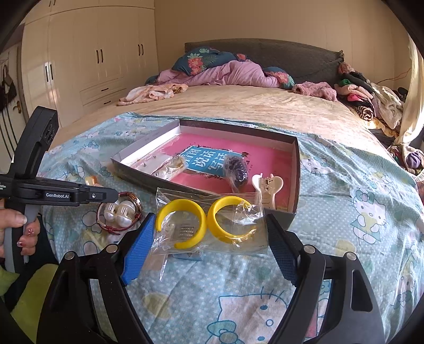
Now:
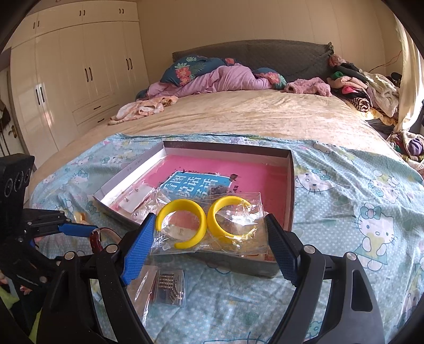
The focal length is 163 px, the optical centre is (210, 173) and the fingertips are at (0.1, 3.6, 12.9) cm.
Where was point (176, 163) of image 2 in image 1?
[191, 139]
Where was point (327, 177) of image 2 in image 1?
[327, 165]
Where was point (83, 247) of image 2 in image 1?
[94, 207]
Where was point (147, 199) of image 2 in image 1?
[166, 164]
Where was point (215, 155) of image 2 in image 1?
[227, 136]
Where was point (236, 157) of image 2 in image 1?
[247, 139]
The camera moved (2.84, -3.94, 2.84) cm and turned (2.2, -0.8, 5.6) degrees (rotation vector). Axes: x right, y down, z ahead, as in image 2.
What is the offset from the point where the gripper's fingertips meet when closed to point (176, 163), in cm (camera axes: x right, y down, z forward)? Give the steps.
Match in image 1: (191, 139)
Lens distortion: small
Corrected for the turn = (191, 139) rotated by (-2.2, 0.8, -5.6) degrees = (191, 147)
Parallax in y = 147 - 163 = -16 px
Pixels from centre = 147 - 173 = -26 px
Depth = (focal length × move down - pixels from centre × move ahead) / parallax = (163 × (-3.94) - (-26) × 2.84) / (-16) = (-642.22 - (-73.84)) / (-16) = -568.38 / (-16) = 35.5 cm
Right of the camera ≈ -7.5 cm
Down from the camera ≈ -2.3 cm
Offset = (right, down, depth) - fingertips = (-7.5, -2.3, 35.5) - (0.1, 3.6, 12.9) = (-7.6, -5.9, 22.6) cm
Between the fingers? no
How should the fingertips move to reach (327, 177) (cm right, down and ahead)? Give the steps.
Match in image 1: (327, 165)
Lens distortion: too large to triangulate
Estimated depth ≈ 25.0 cm
Right of the camera ≈ 22.2 cm
Down from the camera ≈ 0.7 cm
Offset = (right, down, depth) - fingertips = (22.2, 0.7, 25.0) - (0.1, 3.6, 12.9) = (22.1, -2.9, 12.1) cm
Between the fingers? no
